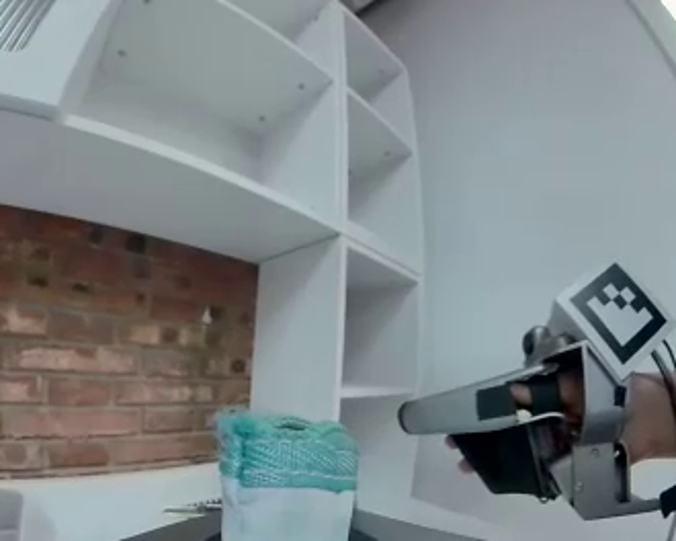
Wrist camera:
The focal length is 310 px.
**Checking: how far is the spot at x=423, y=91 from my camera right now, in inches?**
Roughly 42.6 in from the viewpoint.

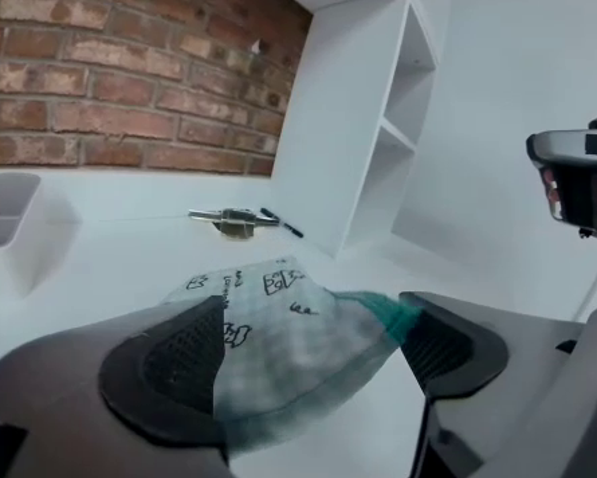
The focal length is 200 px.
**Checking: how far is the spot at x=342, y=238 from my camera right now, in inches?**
Roughly 14.0 in from the viewpoint.

